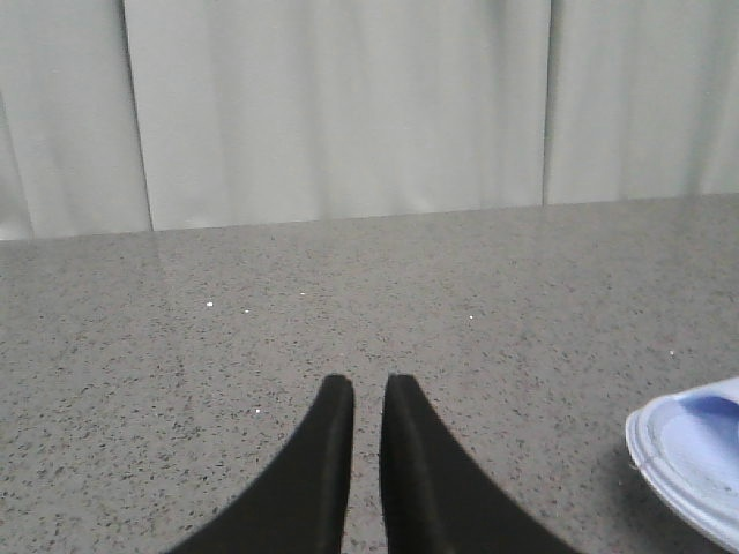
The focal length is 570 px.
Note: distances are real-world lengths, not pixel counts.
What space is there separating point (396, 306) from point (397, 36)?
0.306 meters

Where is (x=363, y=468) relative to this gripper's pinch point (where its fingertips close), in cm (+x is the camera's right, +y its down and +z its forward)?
(-0.3, 7.1, 16.1)

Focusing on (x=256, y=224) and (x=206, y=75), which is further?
(x=256, y=224)

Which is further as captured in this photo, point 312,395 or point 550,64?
point 550,64

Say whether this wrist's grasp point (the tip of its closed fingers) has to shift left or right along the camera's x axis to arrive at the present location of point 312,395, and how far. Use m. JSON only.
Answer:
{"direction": "left", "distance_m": 0.033}

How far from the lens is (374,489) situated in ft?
0.867

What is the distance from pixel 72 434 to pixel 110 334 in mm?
110

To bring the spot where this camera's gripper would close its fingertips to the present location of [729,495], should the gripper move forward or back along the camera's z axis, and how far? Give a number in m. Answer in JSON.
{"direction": "forward", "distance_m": 0.095}

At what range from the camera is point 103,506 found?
26.1 cm

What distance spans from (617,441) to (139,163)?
0.510 metres

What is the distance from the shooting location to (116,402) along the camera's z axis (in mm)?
334

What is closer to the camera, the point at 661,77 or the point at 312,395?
the point at 312,395

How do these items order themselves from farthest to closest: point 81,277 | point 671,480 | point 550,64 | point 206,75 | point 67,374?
point 550,64, point 206,75, point 81,277, point 67,374, point 671,480

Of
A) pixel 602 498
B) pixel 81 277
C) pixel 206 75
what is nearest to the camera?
pixel 602 498

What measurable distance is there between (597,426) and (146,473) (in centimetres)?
22.9

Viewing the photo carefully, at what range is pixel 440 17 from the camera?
1.891 feet

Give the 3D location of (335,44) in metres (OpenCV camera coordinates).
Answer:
(-0.036, -0.217, 0.592)

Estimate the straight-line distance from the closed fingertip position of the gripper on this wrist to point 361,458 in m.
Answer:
0.180

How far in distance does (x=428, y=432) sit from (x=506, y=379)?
26.7 centimetres

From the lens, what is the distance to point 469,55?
597mm

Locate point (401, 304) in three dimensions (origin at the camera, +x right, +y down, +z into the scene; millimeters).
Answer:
(24, 39, 436)

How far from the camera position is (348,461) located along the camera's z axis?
0.081 m

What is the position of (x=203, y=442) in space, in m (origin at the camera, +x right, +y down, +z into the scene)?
(-0.087, 0.098, 0.298)

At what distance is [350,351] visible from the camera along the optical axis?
14.80 inches

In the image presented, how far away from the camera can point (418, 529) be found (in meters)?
0.068

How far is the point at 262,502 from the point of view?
0.070 m

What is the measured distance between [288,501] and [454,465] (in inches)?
0.95
